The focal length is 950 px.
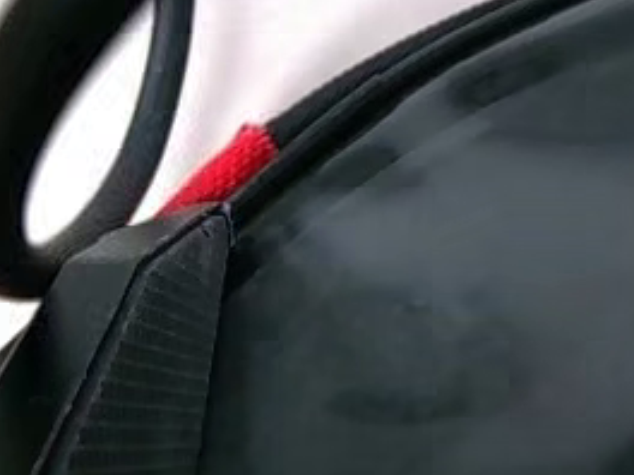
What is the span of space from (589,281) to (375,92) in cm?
3.1

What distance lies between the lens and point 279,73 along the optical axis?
0.426 feet

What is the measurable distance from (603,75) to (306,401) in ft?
0.16

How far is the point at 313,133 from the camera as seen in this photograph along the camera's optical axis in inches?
3.99

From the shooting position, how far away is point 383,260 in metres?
0.10

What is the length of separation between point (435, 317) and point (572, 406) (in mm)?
17

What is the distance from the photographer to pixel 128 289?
0.08 metres

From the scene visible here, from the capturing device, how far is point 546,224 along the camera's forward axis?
0.10m

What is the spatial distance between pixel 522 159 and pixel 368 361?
2.8cm

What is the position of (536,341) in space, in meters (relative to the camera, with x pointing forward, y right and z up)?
(0.099, 0.023, -0.011)

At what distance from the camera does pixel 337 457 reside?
3.79 inches

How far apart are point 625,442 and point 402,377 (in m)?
0.02

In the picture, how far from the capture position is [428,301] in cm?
10.1

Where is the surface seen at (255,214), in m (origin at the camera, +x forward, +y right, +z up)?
(0.101, -0.006, 0.003)

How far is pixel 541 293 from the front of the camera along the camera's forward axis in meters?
0.10

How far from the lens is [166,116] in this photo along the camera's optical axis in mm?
127

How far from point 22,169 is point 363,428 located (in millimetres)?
44

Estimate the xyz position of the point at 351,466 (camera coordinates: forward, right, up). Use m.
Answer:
(0.096, 0.004, -0.022)
